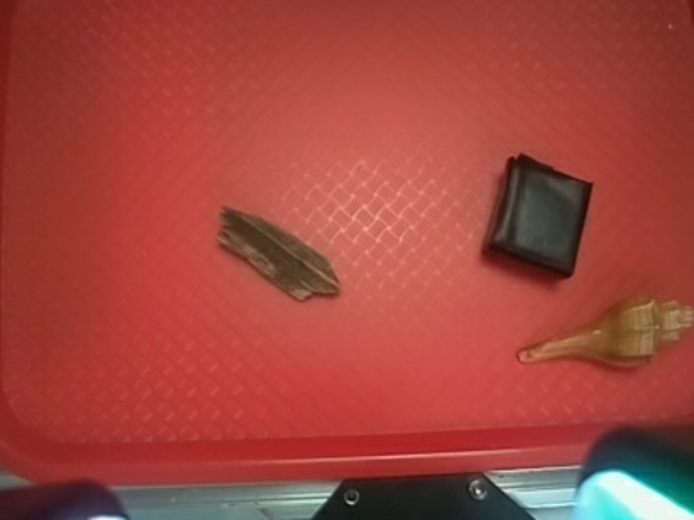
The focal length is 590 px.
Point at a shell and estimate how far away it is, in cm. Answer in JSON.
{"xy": [620, 332], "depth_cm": 27.3}
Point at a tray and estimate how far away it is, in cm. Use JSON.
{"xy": [116, 105], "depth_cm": 30.0}
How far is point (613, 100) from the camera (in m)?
0.307
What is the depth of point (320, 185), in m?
0.299
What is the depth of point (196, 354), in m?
0.290
